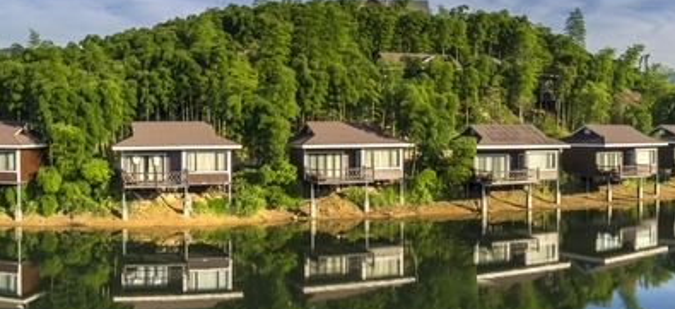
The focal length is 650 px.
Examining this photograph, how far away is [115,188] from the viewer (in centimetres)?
2775

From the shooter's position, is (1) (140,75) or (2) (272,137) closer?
(2) (272,137)

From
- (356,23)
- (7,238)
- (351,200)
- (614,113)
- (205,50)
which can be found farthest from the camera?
(356,23)

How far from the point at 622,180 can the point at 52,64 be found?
31182 mm

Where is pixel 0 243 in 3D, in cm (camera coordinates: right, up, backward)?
(-1216, -318, -2351)

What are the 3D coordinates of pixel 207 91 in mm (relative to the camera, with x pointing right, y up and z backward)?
(-6741, 3304, -33441)

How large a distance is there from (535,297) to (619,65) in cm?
4298

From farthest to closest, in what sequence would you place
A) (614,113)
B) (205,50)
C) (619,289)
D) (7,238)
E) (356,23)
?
(356,23) → (614,113) → (205,50) → (7,238) → (619,289)

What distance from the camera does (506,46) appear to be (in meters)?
61.6

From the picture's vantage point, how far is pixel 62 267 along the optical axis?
20.3m

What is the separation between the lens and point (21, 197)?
89.1ft

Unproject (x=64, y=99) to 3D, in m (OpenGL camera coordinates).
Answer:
(-11.76, 2.37, -27.63)

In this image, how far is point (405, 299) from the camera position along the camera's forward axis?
17.4m

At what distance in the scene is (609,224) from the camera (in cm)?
2849

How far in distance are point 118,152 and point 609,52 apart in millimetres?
41803

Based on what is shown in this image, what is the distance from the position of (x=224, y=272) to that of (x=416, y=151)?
14182 millimetres

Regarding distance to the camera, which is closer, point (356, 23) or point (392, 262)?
point (392, 262)

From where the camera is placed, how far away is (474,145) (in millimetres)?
29501

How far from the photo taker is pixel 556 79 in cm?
5150

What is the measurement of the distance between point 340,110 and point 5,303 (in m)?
22.6

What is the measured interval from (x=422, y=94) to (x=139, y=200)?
13839 mm

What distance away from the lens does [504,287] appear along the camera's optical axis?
18.6 m

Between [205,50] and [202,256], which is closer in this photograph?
[202,256]
